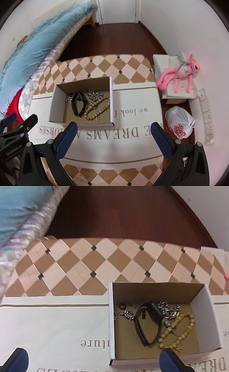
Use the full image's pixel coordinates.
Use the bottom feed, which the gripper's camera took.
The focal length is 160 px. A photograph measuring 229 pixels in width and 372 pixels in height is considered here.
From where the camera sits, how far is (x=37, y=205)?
452mm

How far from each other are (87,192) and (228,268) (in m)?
1.57

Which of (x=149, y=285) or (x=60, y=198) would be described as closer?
(x=149, y=285)

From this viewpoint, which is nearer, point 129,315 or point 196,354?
point 196,354

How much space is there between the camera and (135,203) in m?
1.50

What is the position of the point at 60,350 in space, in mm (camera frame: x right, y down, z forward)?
(-92, 122, 245)

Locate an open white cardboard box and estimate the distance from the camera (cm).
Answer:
(209, 315), 24.1 cm

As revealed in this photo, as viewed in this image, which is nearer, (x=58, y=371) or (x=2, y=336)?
(x=58, y=371)

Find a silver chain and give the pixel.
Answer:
[168, 306]

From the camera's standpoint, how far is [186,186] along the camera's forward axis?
137.9cm

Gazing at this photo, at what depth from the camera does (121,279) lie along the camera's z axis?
0.34 meters

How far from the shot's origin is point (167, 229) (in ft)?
4.10

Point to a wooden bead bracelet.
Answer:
(180, 331)

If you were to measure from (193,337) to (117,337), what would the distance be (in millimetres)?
151

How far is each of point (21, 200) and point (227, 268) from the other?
0.98 meters

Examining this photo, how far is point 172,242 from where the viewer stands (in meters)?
1.15

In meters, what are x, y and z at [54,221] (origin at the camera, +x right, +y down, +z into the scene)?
(-0.493, -0.512, 1.250)

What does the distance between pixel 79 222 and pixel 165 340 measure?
3.881 ft

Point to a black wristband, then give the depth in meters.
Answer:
(148,323), 0.284 meters

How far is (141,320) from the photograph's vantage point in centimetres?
28.6

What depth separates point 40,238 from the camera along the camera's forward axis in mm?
477
